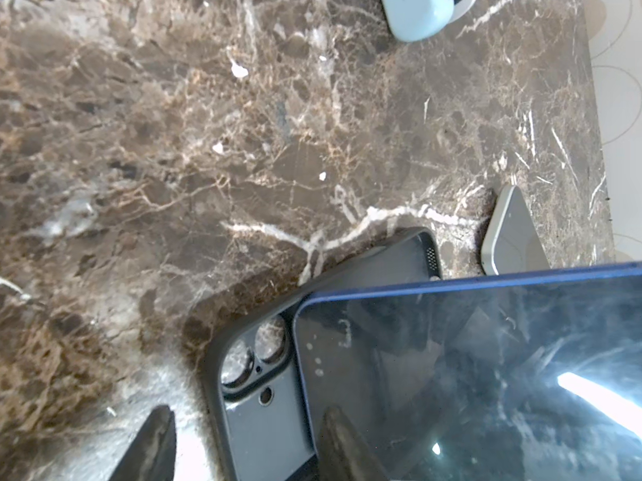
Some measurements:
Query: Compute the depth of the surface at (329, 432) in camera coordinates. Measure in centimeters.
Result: The depth is 8.8 centimeters.
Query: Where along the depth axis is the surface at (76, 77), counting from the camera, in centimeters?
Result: I'd estimate 9.1 centimeters.
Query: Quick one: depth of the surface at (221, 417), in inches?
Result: It's 4.6 inches away.
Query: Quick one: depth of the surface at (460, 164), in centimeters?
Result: Close to 25.9 centimeters.
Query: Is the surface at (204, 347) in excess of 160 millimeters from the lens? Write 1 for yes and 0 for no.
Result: 0
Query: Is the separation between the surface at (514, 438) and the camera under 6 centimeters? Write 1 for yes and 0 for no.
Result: 0
